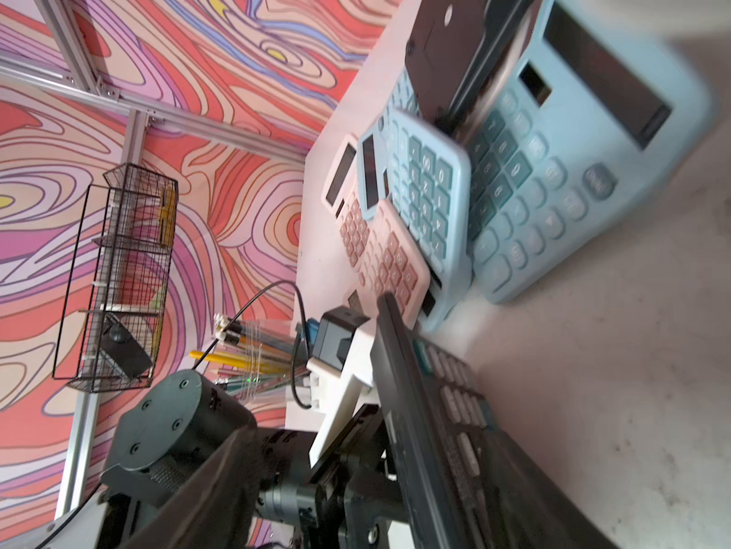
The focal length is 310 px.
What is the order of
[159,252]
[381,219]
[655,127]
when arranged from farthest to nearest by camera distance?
[159,252] → [381,219] → [655,127]

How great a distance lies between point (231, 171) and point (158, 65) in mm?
231

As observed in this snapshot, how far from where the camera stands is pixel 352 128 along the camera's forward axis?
53.7cm

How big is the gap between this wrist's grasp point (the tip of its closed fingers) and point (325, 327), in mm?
115

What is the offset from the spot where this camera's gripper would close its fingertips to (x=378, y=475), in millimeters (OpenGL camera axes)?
(4, -61, -88)

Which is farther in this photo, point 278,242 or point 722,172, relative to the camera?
point 278,242

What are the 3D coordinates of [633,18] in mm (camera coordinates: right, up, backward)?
(117, 104, -130)

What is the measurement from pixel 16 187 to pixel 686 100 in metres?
0.93

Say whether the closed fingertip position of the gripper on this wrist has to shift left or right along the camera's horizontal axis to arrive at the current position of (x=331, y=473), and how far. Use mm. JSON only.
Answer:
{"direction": "left", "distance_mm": 24}

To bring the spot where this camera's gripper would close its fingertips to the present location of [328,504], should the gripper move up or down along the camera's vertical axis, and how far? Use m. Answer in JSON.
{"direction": "down", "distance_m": 0.078}

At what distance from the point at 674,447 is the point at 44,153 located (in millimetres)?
962

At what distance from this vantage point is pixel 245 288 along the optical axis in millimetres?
764

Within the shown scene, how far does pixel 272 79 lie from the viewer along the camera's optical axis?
621 millimetres

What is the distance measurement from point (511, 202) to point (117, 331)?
611mm

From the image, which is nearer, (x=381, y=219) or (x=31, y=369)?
(x=381, y=219)

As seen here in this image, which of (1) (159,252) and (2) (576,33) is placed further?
(1) (159,252)

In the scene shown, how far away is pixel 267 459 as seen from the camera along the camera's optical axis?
22.1 cm

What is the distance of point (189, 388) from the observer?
0.20m

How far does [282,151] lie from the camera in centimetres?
81.7

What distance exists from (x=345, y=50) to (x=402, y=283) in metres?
0.47

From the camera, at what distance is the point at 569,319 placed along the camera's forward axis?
0.18m

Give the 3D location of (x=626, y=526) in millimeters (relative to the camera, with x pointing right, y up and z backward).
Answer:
(125, -112, -143)

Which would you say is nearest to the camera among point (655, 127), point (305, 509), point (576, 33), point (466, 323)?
point (655, 127)

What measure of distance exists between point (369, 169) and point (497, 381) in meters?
0.27

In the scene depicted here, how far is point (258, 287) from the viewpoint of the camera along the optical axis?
0.78 metres

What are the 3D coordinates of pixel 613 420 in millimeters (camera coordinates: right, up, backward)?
(127, -69, -152)

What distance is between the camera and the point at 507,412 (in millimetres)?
208
